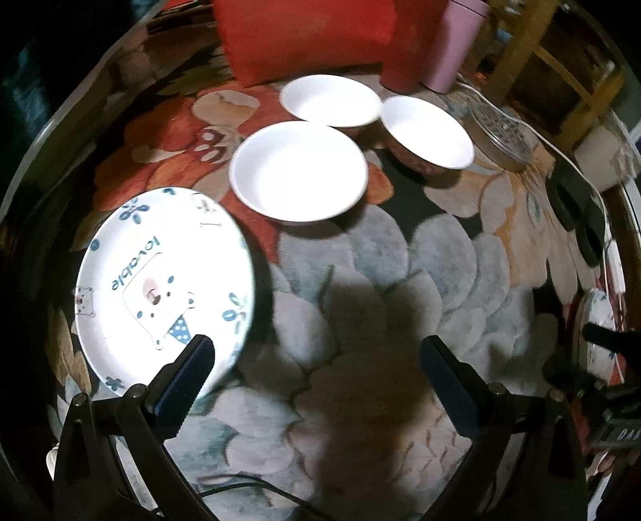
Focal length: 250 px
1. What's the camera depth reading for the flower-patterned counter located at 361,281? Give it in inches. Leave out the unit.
8.4
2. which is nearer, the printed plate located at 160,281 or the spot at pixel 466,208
printed plate located at 160,281
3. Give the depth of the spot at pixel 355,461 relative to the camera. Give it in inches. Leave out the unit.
6.4
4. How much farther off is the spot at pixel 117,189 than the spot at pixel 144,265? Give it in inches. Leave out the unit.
1.2
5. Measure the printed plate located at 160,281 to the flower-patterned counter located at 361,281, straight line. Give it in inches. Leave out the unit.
7.1
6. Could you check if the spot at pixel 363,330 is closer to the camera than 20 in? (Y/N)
Y
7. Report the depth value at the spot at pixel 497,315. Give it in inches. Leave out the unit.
8.4
